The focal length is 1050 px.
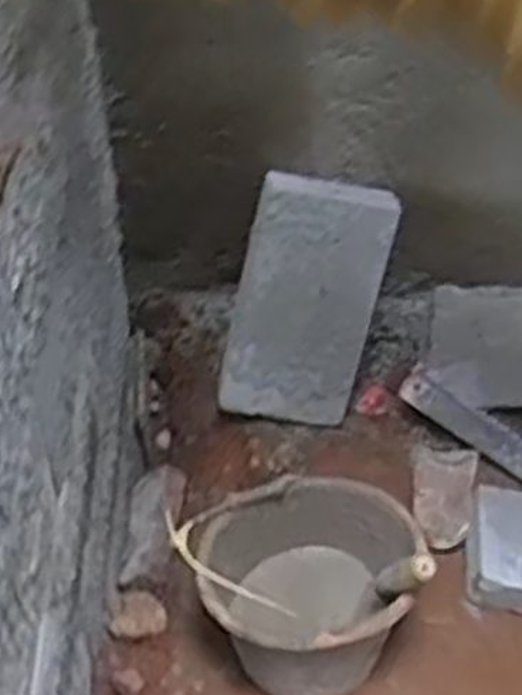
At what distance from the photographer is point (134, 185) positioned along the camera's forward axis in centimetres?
156.4

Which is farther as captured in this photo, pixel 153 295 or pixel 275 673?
pixel 153 295

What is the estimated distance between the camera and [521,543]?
1447mm

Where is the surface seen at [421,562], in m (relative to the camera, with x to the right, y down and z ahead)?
(0.188, 0.250, 1.233)

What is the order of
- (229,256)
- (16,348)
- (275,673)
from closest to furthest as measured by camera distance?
(16,348)
(275,673)
(229,256)

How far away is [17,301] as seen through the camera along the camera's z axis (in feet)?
3.00

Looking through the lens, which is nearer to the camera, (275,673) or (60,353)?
(60,353)

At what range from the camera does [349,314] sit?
5.055 feet

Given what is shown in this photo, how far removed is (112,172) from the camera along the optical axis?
4.990 ft

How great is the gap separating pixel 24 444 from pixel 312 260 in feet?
2.16

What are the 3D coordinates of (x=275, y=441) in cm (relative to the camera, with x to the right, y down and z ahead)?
(2.4, 14.4, 162.1)

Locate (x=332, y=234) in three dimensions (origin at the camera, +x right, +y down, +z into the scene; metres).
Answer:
(0.103, -0.162, 1.496)

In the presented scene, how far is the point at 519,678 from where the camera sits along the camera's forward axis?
4.578 ft

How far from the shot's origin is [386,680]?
139.0 centimetres

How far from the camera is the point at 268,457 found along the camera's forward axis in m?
1.61

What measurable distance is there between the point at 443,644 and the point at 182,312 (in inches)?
26.15

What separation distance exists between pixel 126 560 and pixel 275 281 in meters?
0.45

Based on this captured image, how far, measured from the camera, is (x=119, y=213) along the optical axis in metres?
1.58

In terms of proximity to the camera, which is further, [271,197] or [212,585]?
[271,197]

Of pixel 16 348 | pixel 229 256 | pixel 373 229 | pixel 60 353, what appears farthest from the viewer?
pixel 229 256

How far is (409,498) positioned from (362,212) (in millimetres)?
438

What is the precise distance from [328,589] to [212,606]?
0.22m

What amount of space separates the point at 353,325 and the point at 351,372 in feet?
0.24
